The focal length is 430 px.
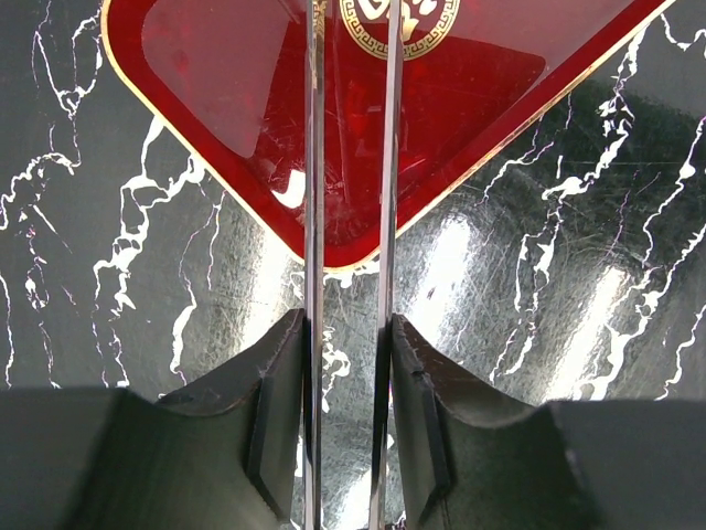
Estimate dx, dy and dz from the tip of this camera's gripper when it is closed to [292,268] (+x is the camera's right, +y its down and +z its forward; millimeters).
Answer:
(-33, -19, 93)

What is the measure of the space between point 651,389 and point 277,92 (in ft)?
0.884

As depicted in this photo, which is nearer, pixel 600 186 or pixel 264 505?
pixel 264 505

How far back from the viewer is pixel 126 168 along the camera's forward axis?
0.230 m

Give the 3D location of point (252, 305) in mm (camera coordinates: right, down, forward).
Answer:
(-60, 21, 250)

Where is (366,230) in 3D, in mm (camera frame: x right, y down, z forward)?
(6, -21, 230)

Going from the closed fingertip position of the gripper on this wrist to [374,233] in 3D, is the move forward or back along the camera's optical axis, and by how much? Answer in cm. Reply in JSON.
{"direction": "forward", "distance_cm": 7.9}

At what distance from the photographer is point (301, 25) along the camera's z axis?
0.203m

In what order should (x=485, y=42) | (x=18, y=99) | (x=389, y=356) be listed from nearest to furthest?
(x=389, y=356), (x=485, y=42), (x=18, y=99)

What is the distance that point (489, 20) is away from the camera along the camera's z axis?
0.197m

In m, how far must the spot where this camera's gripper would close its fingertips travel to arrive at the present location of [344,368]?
0.117

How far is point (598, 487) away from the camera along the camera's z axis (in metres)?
0.031

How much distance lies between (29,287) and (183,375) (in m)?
0.105

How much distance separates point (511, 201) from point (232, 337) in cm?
17.6

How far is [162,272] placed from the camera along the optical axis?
247 millimetres

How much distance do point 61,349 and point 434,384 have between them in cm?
27.2

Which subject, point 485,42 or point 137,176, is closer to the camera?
point 485,42

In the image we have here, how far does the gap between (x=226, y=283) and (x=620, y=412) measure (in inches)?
9.22

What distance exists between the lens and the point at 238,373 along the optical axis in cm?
9.0

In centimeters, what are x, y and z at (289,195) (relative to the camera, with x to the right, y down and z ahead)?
(-3.4, -3.8, 22.7)

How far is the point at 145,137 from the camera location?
22.5 centimetres

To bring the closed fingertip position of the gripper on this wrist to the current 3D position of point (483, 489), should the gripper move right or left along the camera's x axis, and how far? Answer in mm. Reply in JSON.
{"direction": "right", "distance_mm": 18}

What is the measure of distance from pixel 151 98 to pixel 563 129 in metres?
0.203

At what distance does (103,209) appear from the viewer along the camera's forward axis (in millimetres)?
238

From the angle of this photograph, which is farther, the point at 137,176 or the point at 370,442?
the point at 370,442

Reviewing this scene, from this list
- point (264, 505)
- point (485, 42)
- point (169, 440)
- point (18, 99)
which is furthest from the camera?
point (18, 99)

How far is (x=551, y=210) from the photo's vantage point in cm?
22.4
